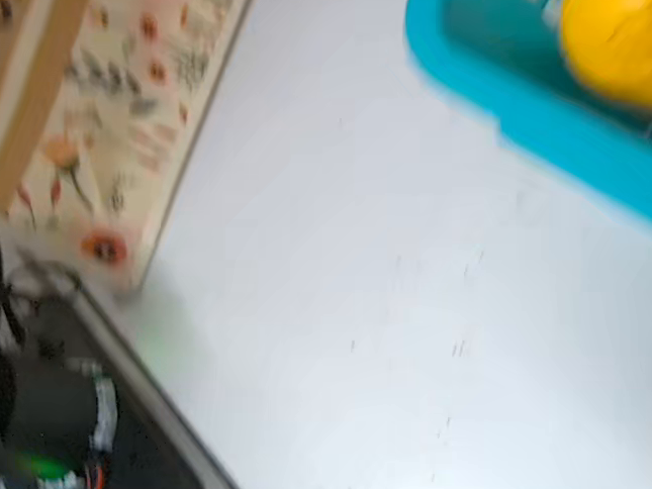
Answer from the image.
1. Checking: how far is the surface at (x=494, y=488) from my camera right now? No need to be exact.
roughly 27 centimetres
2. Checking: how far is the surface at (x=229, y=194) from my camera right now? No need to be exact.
roughly 42 centimetres
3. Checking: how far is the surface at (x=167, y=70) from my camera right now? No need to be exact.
roughly 46 centimetres
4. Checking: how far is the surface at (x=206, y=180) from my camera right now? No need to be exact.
roughly 44 centimetres
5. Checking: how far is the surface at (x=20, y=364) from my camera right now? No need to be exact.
roughly 37 centimetres
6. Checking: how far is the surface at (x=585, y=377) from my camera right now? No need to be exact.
roughly 26 centimetres
